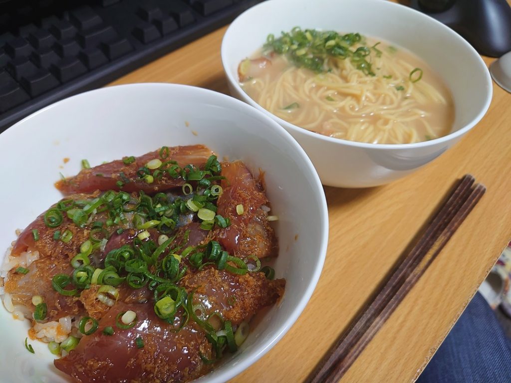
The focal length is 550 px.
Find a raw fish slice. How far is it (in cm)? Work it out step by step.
Pixel: (130, 174)
Edges: (57, 188), (211, 154)
Size in the image = sqrt((211 - 57)^2 + (188 - 154)^2) = 158 px
Real size ≈ 7.1 cm
Distance = focal length * real size / size in the image = 550 * 7.1 / 158 = 24.7 cm
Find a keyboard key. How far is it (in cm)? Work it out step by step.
Pixel: (39, 83)
Edges: (21, 86), (57, 79)
Size in the image = sqrt((57 - 21)^2 + (86 - 79)^2) = 37 px
Real size ≈ 2.0 cm
Distance = focal length * real size / size in the image = 550 * 2.0 / 37 = 29.7 cm
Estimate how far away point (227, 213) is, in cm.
22.9
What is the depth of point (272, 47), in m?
0.321
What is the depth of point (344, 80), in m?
0.310
